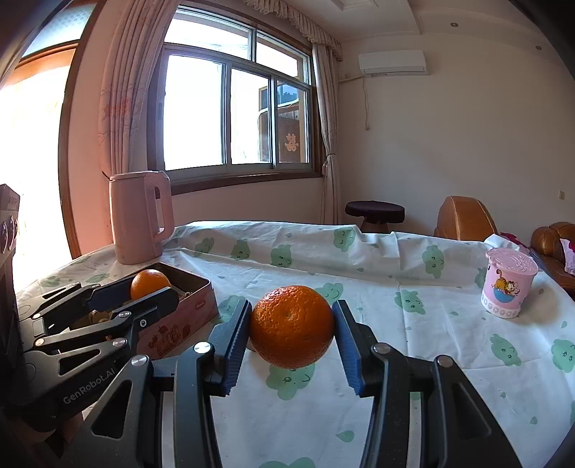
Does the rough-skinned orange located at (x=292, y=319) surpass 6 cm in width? no
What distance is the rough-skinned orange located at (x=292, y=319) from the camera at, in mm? 100 mm
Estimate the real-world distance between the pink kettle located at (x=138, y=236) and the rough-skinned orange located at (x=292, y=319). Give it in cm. 49.2 cm
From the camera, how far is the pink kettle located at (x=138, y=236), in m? 0.432 m
